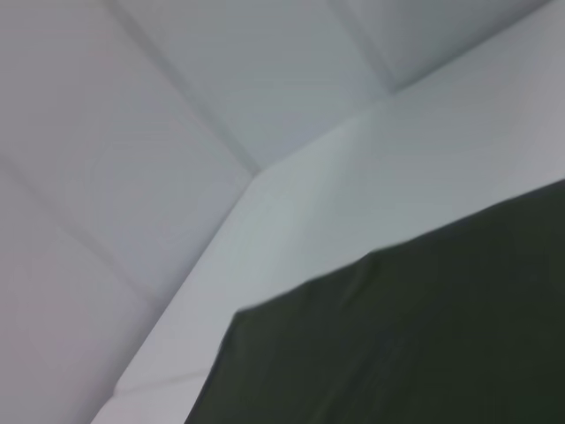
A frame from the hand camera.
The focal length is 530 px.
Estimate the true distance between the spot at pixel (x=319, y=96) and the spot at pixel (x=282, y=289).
0.504 m
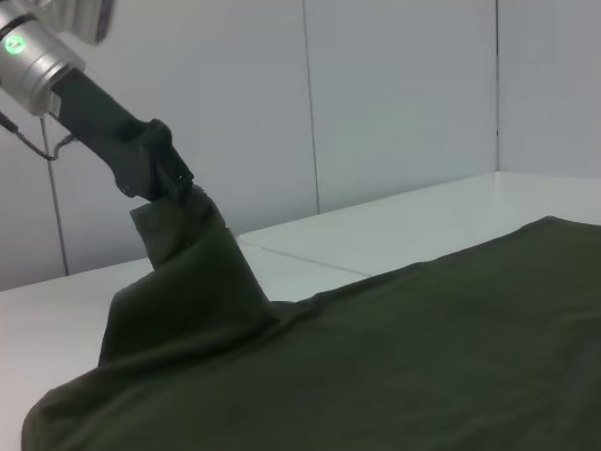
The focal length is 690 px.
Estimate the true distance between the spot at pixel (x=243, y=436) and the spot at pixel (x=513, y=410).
0.165 m
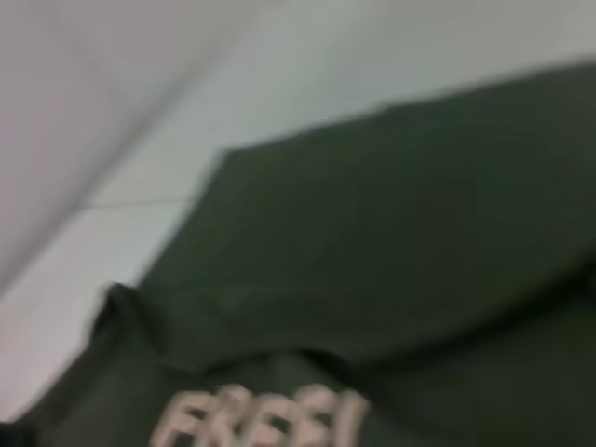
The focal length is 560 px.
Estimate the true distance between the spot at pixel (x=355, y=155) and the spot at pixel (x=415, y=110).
0.080 m
